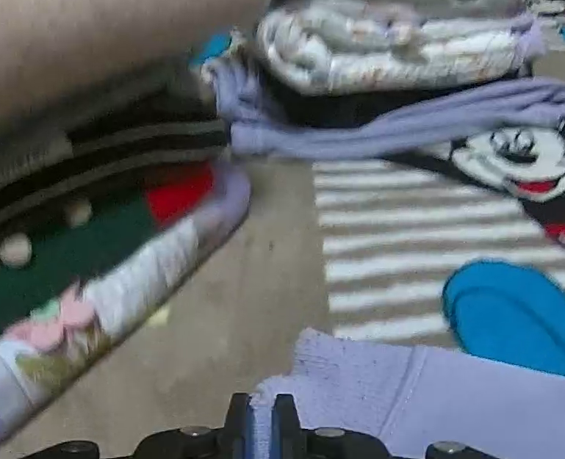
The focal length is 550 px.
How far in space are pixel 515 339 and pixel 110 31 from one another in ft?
0.69

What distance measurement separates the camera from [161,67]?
0.24 meters

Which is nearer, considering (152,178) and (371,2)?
(152,178)

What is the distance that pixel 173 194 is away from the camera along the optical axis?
26.3 centimetres

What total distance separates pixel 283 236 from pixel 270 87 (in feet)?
0.38

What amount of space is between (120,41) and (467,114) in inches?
10.95

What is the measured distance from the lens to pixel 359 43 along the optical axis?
343 mm

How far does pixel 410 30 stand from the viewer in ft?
1.16

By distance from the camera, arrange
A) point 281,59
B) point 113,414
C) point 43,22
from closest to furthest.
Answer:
point 43,22
point 113,414
point 281,59

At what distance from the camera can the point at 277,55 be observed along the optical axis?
326 millimetres

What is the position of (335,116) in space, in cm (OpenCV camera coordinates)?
(3.6, -7.8, 37.3)

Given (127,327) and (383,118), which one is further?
(383,118)

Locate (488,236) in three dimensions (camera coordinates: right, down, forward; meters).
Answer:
(0.115, 0.003, 0.292)

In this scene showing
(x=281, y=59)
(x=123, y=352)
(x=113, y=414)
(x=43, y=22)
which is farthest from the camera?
(x=281, y=59)

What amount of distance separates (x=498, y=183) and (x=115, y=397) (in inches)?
10.21

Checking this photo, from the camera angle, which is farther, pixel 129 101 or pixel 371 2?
pixel 371 2

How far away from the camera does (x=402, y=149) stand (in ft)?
1.23

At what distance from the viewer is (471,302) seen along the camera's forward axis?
9.90 inches

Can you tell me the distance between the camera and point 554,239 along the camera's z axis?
28.6cm

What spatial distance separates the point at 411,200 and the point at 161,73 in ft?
0.54

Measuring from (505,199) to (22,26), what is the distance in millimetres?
279

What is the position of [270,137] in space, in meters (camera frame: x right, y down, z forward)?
(-0.008, -0.063, 0.371)

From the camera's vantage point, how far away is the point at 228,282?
27.7 centimetres
